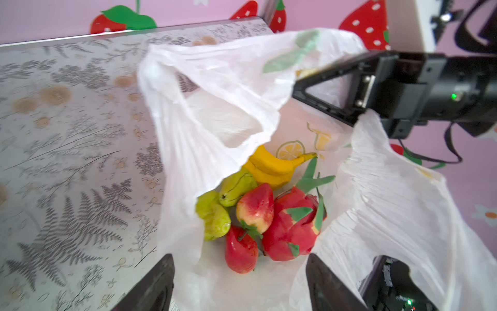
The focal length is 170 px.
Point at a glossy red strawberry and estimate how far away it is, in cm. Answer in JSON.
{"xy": [240, 251], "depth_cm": 25.1}
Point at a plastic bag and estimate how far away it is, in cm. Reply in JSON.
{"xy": [242, 72], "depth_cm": 13.7}
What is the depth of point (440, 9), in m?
0.137
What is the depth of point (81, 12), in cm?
35.5
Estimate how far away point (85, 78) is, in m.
0.330
